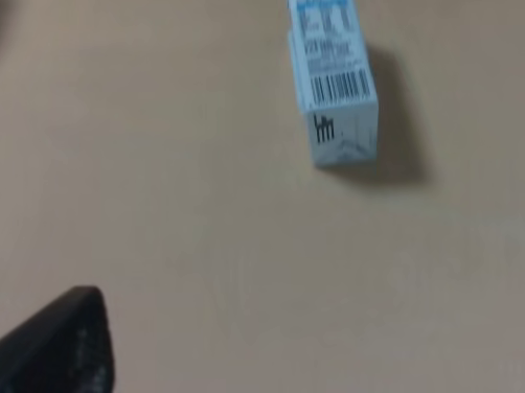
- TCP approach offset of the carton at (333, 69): 260 millimetres
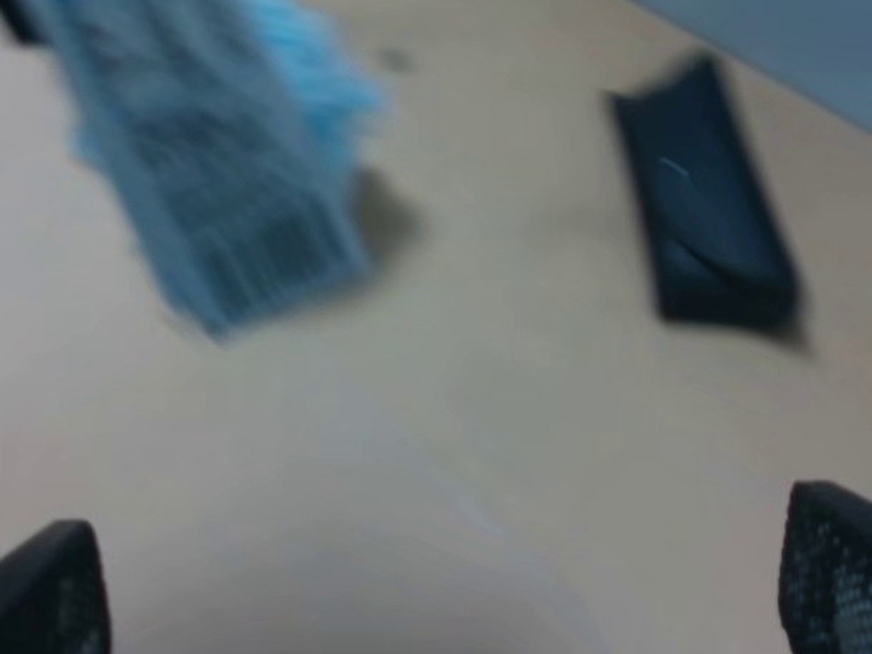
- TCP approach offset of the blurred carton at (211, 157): 70 millimetres
